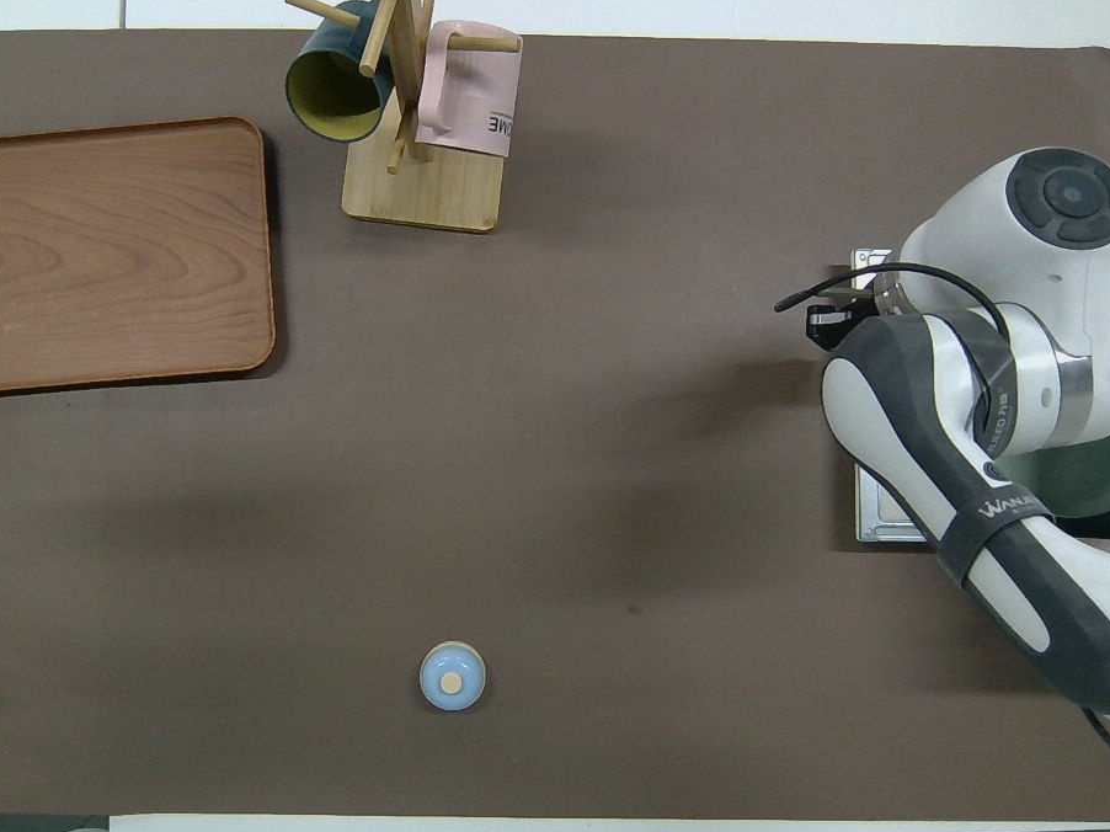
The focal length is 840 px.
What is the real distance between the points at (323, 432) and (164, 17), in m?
0.471
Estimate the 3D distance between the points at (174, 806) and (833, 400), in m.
0.710
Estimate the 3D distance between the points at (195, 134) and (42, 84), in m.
0.173
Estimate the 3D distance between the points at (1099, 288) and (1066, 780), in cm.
59.0
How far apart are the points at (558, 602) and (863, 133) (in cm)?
58.4
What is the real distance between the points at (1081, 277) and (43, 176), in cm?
90.5
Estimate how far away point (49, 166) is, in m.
0.873
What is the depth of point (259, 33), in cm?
88.2
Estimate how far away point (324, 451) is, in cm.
84.6
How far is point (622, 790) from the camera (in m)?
0.818
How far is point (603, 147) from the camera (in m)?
0.879
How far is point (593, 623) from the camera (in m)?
0.838
